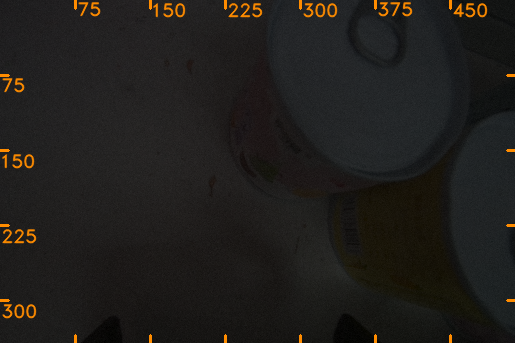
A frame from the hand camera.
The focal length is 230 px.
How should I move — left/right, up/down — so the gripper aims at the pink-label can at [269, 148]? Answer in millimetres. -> right: 18; up: 65
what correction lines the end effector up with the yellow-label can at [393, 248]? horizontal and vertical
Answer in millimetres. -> right: 72; up: 27
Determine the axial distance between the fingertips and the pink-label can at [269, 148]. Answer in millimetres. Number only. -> 27
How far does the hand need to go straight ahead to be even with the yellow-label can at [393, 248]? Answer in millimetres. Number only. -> 17
